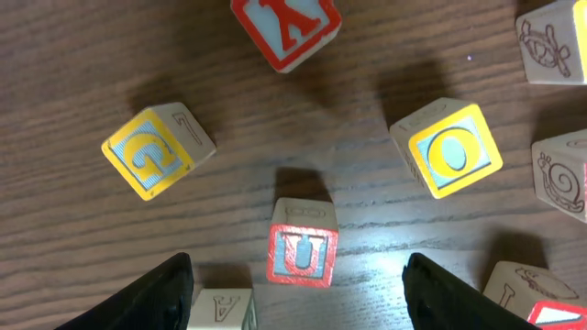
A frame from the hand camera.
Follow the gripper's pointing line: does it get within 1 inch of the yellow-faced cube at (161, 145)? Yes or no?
No
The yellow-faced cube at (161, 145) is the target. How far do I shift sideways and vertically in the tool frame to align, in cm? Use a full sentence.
To center the yellow-faced cube at (161, 145) on the tool axis, the gripper moves 5.4 centimeters to the left and 2.6 centimeters up.
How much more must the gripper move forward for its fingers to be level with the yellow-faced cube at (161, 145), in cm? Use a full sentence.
Depth-wise, along the approach, the yellow-faced cube at (161, 145) lies in front of the fingers by 4.2 centimeters.
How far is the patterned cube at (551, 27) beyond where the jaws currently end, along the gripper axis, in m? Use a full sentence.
The gripper's remaining advance to be level with the patterned cube at (551, 27) is 0.052 meters.
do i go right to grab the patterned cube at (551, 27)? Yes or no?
Yes
